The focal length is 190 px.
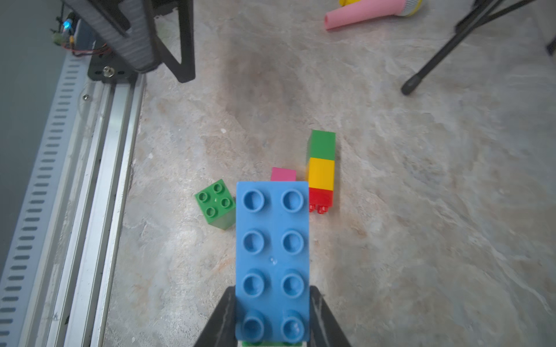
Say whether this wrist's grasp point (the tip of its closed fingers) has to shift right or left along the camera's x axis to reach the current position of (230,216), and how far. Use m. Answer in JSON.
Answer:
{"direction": "left", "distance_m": 0.047}

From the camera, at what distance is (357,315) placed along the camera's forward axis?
24.0cm

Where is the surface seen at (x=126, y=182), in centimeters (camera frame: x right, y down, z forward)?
(-20.6, 0.0, 27.8)

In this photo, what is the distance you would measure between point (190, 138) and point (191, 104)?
5.8 centimetres

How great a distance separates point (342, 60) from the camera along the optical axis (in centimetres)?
35.6

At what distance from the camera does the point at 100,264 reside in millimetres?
248

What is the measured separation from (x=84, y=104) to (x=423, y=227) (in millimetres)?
539

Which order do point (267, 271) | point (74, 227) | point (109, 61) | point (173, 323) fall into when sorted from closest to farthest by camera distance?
1. point (267, 271)
2. point (173, 323)
3. point (74, 227)
4. point (109, 61)

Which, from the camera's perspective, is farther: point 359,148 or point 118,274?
point 359,148

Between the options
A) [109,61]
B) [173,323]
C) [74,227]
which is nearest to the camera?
[173,323]

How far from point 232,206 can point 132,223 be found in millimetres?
157

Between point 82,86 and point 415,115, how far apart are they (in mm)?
552

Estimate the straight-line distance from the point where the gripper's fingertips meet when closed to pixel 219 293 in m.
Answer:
0.178

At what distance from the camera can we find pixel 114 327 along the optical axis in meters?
0.229

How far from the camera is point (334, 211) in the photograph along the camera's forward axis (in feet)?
0.905

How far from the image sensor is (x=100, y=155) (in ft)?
0.943

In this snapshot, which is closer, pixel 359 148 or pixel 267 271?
pixel 267 271

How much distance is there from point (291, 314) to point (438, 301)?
0.922 ft

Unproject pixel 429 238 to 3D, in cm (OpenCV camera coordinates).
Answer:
(22.1, 7.2, 27.1)

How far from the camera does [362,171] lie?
295 millimetres

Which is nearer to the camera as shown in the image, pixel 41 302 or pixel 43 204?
pixel 41 302

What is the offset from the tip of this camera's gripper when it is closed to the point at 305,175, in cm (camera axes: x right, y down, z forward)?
(4.9, -6.0, 18.3)

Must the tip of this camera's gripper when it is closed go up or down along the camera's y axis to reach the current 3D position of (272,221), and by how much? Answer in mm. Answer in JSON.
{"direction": "up", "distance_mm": 34}

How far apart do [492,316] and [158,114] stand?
0.532m

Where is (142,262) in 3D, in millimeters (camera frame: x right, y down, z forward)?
(-164, 95, 250)

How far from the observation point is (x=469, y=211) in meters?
0.285

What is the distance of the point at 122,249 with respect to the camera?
0.831ft
